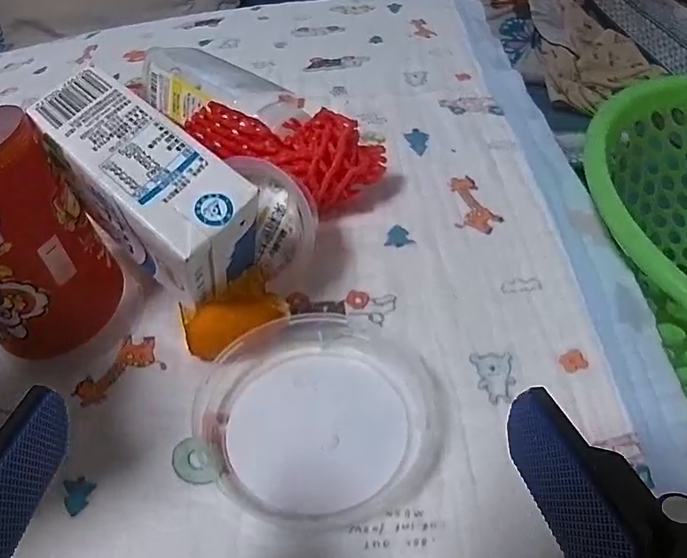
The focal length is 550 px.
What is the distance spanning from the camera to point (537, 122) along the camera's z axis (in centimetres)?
37.2

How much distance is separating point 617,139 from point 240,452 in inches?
11.75

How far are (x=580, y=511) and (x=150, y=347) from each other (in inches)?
8.44

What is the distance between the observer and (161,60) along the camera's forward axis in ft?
1.217

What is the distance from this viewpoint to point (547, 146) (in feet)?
1.145

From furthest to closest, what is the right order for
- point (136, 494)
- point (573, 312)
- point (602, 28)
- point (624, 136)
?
1. point (602, 28)
2. point (624, 136)
3. point (573, 312)
4. point (136, 494)

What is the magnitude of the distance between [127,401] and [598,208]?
0.833 feet

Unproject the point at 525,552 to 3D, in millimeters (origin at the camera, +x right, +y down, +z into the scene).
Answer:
(69, 101, 177)

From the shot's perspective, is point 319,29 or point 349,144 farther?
point 319,29

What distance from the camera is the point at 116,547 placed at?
0.592 feet

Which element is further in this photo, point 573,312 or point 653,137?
point 653,137

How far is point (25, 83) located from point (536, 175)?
52.0 centimetres

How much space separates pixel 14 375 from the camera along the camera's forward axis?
237mm

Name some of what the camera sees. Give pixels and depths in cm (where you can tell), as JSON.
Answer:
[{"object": "clear plastic lid", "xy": [324, 429]}, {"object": "red can", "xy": [22, 234], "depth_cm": 19.5}]

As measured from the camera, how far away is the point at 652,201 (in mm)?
399

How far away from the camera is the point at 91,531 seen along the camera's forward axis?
185 millimetres

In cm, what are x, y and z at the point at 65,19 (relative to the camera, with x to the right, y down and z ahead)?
(-63.7, -59.7, 104.6)

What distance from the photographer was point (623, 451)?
0.648ft
